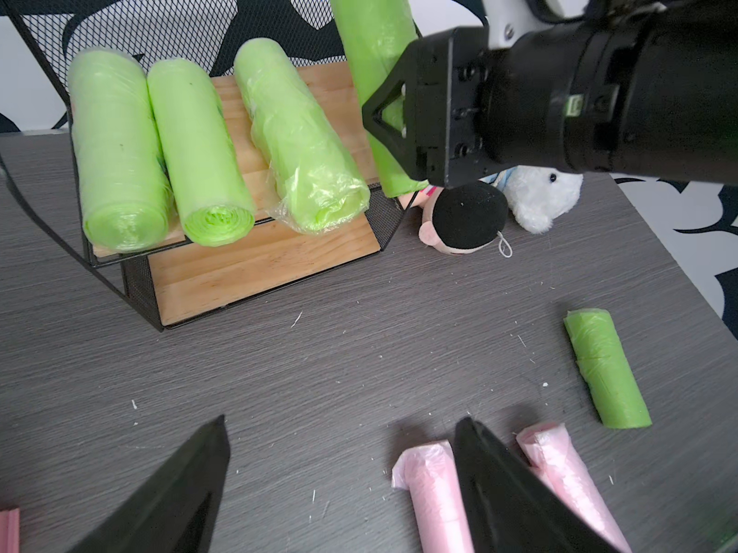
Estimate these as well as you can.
Query: If a detector's box slid from the pink roll located at (424, 471) onto the lime-green roll located at (122, 181) by mistake, did it slide left or right?
Result: Left.
Query: First claim: the lime-green roll located at (122, 181) is not nearer the camera than the green roll located at (602, 363). Second claim: the green roll located at (602, 363) is not nearer the camera than the lime-green roll located at (122, 181). Which is accurate, the second claim or the first claim?
Result: The second claim.
Query: Counting the pink roll located at (424, 471) and the green roll located at (602, 363), how many lie further right in the image than the green roll located at (602, 363): none or one?
Result: None.
Query: If a photographer sorted just the pink roll located at (424, 471) and the lime-green roll located at (122, 181) into near and far layers, would the lime-green roll located at (122, 181) go in the foreground or the background?
Result: The foreground.
Query: Which way should I slide the crop box to centre the green roll located at (602, 363), left or right?
Result: Right.
